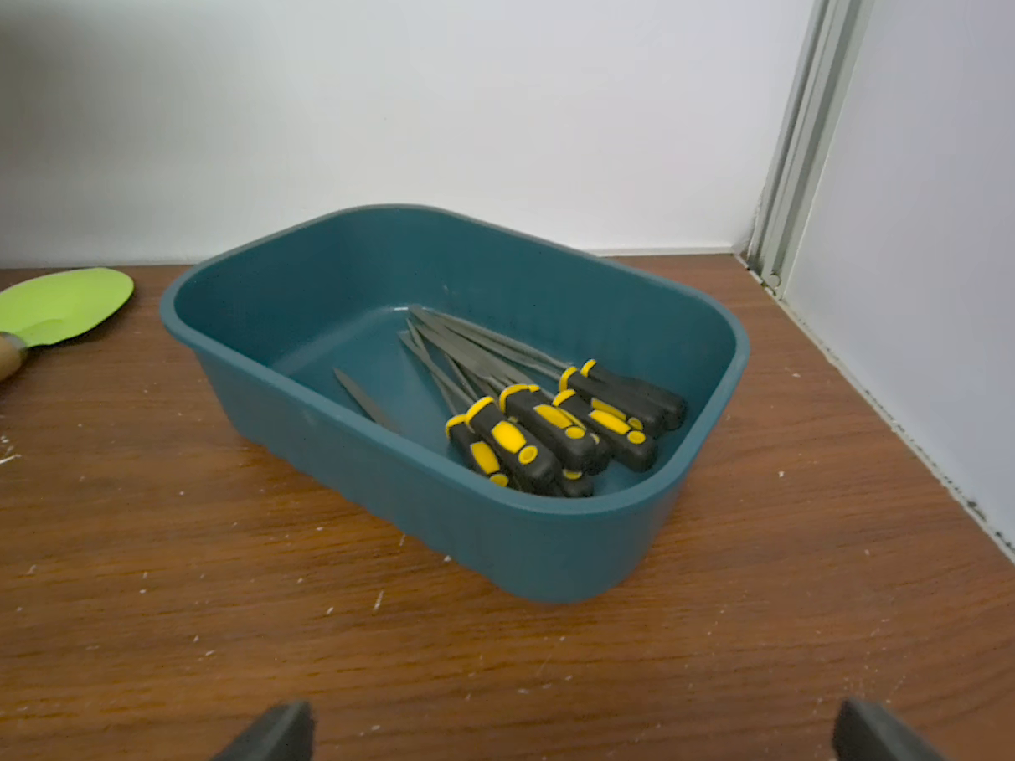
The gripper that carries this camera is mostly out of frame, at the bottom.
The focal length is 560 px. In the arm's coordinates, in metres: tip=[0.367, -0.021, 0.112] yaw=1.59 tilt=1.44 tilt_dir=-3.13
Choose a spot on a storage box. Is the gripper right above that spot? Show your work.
Storage box: at (481, 535)
Going straight down, the gripper lands: below the picture
Offset right in the picture ≈ -0.029 m
Offset up in the picture ≈ 0.103 m
Picture right, in the arm's axes = (cos(yaw), sin(yaw)) = (cos(1.59), sin(1.59)) = (-0.019, 1.000)
Picture up, in the arm's axes = (-sin(yaw), cos(yaw)) = (-1.000, -0.019)
Move = offset right * picture right + offset up * picture up = -0.029 * (-0.019, 1.000) + 0.103 * (-1.000, -0.019) = (-0.102, -0.031) m
Target = tip + move = (0.367, -0.021) + (-0.102, -0.031) = (0.265, -0.052) m
Length of the move = sqrt((-0.102)^2 + (-0.031)^2) = 0.107 m
Lined up (within 0.02 m)? 0.107 >= 0.02, so no
